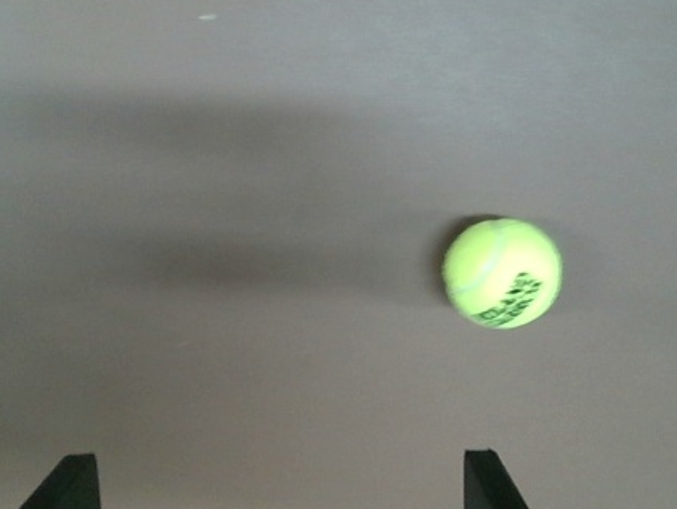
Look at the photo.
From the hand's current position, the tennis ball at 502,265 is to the right.
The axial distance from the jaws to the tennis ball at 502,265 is 20 centimetres.
